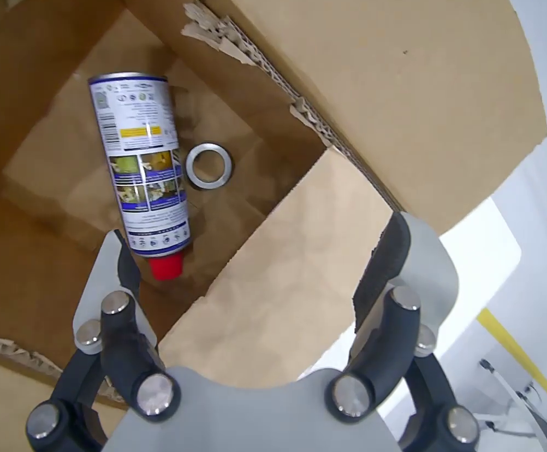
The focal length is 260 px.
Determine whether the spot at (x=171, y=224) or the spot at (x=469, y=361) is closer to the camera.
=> The spot at (x=171, y=224)
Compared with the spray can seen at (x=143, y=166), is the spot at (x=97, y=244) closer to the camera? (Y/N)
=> N
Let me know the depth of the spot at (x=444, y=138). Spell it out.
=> Seven inches
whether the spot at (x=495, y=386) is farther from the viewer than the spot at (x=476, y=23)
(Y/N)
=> Y
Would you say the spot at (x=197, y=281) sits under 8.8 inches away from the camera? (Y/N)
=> N
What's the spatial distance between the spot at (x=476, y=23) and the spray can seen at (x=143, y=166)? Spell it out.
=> Ten inches
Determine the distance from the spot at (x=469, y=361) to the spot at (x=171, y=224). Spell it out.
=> Ninety inches
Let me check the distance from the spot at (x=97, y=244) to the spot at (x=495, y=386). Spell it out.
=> One hundred fourteen inches
